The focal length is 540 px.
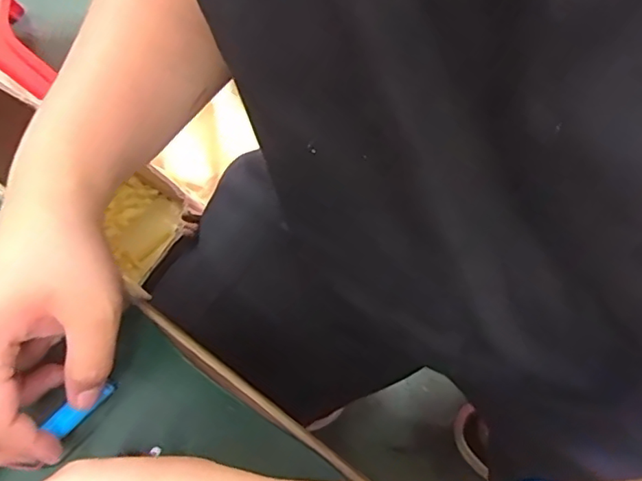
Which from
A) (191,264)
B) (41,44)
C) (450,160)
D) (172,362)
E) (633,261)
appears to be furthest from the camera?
(41,44)

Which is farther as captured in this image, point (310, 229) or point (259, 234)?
point (259, 234)

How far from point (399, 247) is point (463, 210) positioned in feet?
0.227

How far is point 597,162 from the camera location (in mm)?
182

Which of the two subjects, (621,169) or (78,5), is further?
(78,5)

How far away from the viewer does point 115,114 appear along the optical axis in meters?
0.337

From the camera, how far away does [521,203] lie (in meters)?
0.219

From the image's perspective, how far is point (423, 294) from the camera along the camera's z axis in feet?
1.107

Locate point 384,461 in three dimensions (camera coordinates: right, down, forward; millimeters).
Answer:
(104, 351, 866)

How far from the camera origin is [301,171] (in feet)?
1.027

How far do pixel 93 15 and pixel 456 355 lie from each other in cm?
34.4

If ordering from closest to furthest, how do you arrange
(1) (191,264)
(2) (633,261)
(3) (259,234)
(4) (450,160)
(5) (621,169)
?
(5) (621,169)
(2) (633,261)
(4) (450,160)
(3) (259,234)
(1) (191,264)

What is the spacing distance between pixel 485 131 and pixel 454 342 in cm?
20.5

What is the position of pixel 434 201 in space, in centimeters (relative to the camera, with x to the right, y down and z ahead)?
(5.5, -1.9, 25.5)

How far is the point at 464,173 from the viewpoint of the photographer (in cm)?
22.9

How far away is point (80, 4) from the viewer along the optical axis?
51.50 inches

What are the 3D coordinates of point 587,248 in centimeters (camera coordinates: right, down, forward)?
(10.8, 0.3, 21.1)

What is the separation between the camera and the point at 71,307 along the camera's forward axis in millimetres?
292

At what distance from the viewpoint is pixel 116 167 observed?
0.341 m

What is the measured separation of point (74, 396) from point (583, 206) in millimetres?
281

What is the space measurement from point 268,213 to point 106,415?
203 millimetres

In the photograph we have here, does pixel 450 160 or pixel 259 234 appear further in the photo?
pixel 259 234

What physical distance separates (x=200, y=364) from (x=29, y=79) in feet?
2.339
